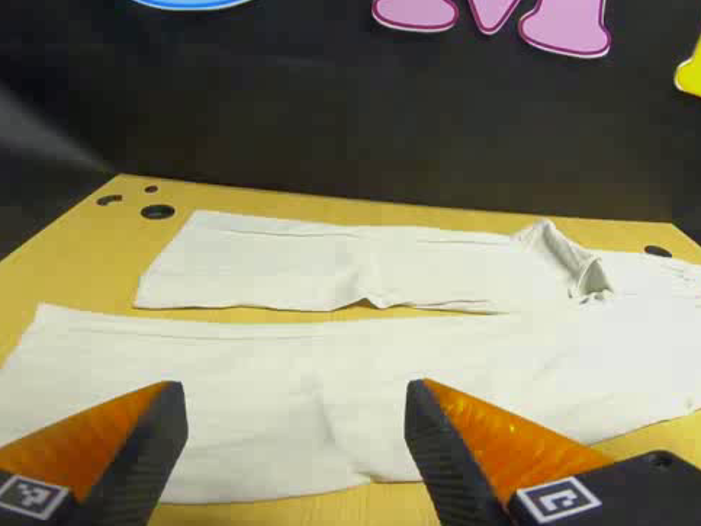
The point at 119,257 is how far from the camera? 45.8 cm
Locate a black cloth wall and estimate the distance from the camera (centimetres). 302,85, 54.2 cm
